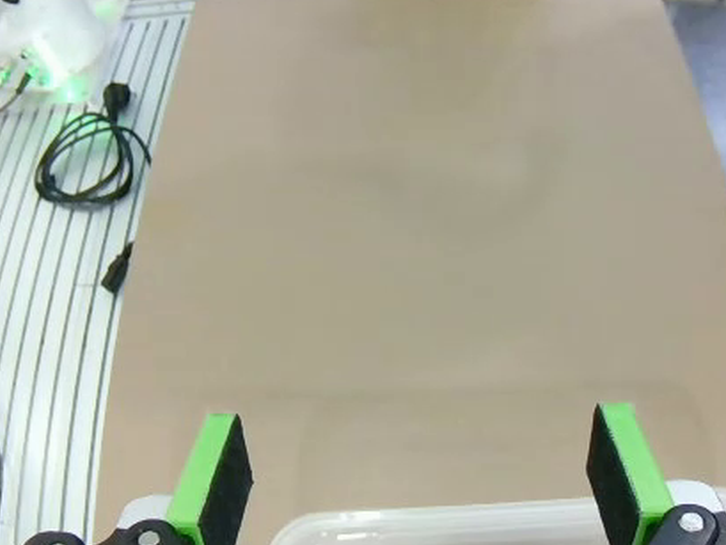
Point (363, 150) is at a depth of 63.7 cm.
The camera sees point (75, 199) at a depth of 78.9 cm.
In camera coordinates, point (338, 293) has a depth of 56.9 cm.
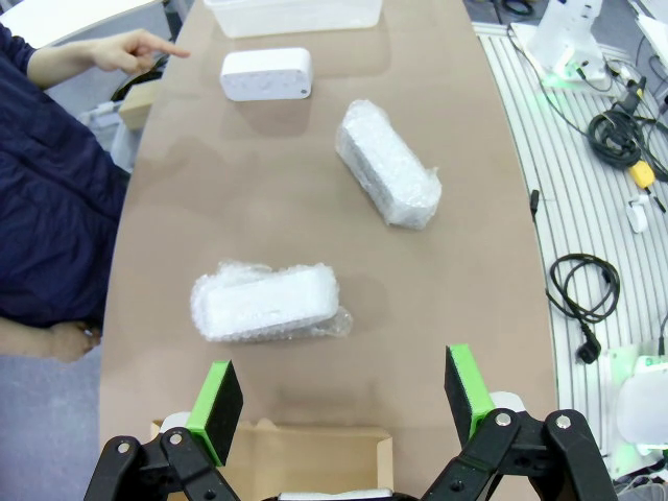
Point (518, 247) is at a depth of 46.8 cm.
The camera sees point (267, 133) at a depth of 54.6 cm.
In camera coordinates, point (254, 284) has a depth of 38.2 cm.
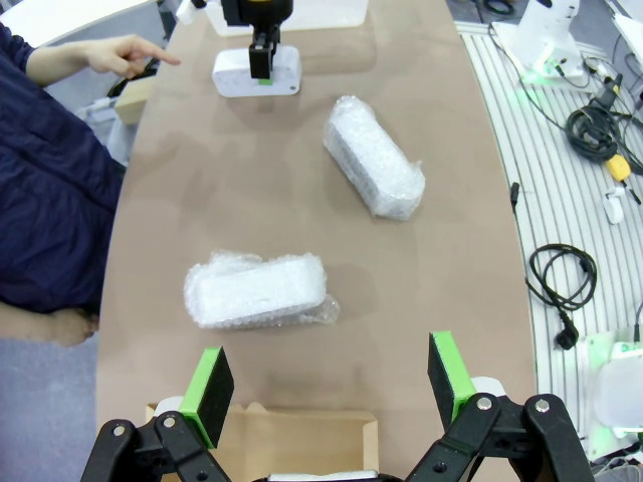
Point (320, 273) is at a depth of 39.3 cm.
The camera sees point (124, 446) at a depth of 8.0 cm.
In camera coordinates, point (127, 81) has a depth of 177.4 cm.
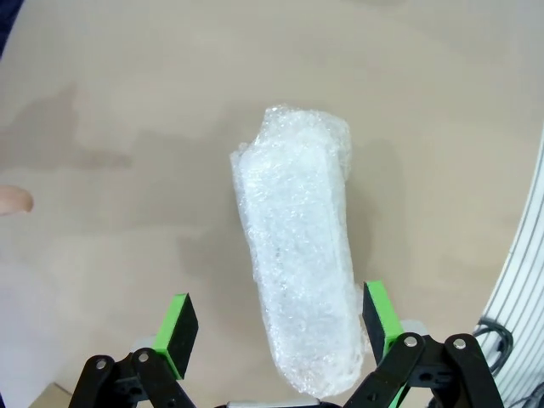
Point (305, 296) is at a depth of 17.3 cm.
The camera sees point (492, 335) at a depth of 39.8 cm.
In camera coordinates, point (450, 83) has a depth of 22.2 cm.
